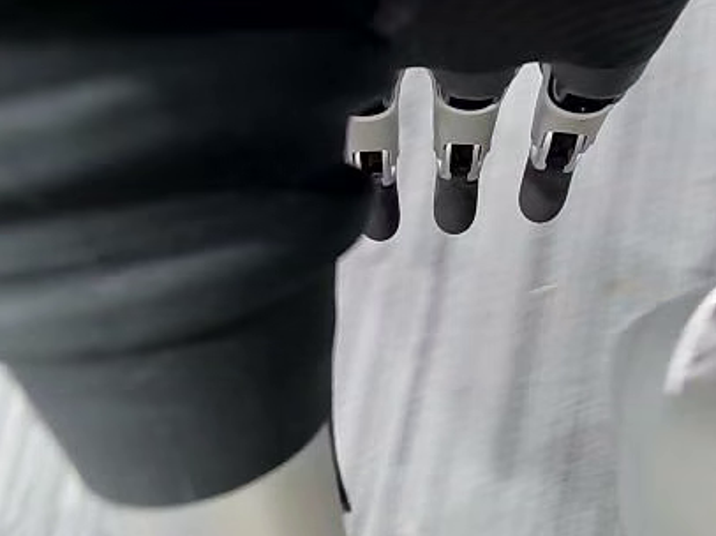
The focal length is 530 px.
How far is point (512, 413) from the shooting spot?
52.8 cm

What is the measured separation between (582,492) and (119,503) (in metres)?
0.512

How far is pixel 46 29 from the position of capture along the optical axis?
46 mm

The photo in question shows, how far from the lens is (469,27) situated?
75 millimetres

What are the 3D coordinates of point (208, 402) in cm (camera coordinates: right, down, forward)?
(-1.7, 1.6, 6.4)

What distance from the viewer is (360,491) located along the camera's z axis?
1.939 feet

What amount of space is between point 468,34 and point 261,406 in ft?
0.192

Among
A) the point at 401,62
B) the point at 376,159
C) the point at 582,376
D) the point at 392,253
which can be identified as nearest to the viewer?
the point at 401,62

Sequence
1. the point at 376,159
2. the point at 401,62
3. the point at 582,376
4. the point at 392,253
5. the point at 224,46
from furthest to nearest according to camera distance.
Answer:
the point at 392,253 → the point at 582,376 → the point at 376,159 → the point at 401,62 → the point at 224,46

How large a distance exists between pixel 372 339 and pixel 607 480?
0.928ft

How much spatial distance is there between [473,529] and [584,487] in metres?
0.119

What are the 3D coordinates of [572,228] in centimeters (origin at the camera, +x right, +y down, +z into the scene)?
(22.6, -4.1, 54.1)

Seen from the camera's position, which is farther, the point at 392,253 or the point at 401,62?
the point at 392,253

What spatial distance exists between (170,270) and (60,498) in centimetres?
95.2

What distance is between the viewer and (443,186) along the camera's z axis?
0.569 ft

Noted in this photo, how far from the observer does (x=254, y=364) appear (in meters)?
0.065

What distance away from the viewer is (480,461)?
0.533m

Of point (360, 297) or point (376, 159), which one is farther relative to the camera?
point (360, 297)

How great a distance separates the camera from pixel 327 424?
3.03 inches

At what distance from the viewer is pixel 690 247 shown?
1.595ft

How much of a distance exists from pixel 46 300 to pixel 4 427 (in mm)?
1057

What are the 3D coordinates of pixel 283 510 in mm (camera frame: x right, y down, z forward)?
(-10, 33, 73)

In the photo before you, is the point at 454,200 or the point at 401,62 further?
the point at 454,200
